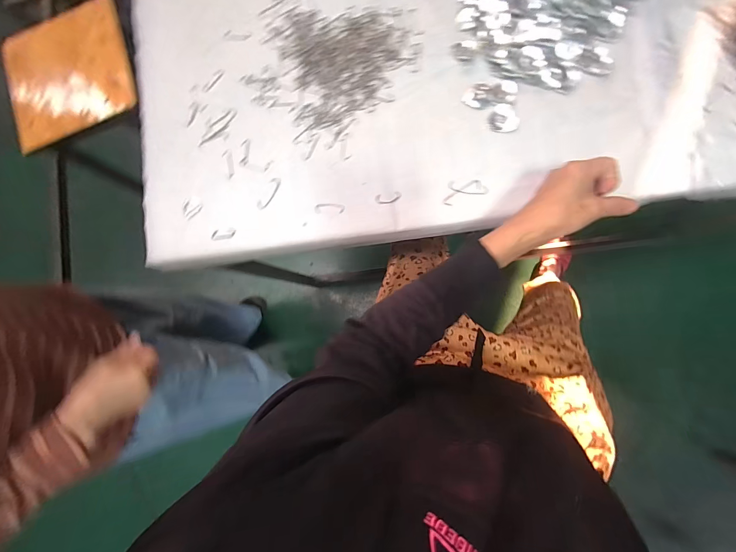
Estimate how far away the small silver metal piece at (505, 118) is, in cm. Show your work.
Edges: (487, 119), (519, 119)
Actual size ≈ 4.3 cm
Size in the image = 519 - 487 = 32 px
Focal length ≈ 330 px
Distance from the camera = focal length * actual size / size in the image = 330 * 4.3 / 32 = 44.3 cm
